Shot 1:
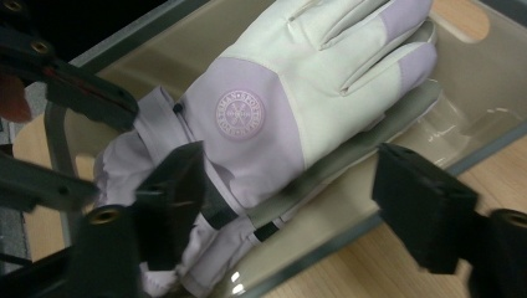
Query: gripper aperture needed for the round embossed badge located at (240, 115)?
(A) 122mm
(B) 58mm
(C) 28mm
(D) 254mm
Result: C
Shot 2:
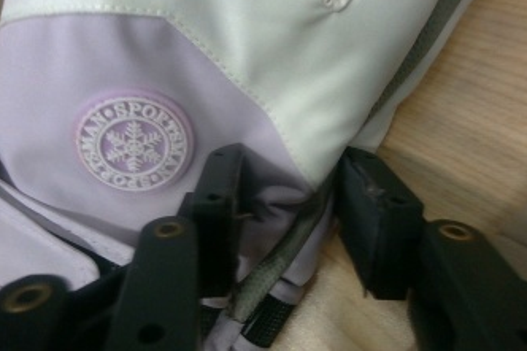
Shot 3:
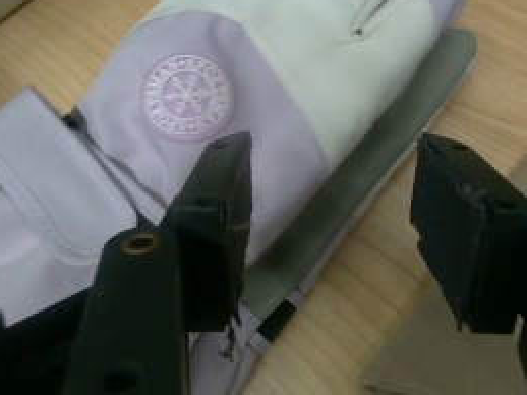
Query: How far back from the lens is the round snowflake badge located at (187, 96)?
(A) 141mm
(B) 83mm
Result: A
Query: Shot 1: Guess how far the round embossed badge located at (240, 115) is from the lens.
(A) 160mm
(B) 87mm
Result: A
